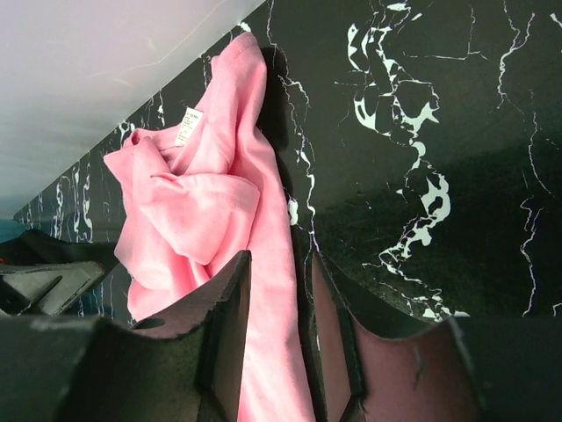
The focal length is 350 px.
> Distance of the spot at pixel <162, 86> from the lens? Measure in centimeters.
38.6 cm.
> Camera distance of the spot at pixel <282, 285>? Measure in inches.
10.2 in.
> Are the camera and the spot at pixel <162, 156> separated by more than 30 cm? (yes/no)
Yes.
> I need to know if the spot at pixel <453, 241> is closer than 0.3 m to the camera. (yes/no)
Yes.
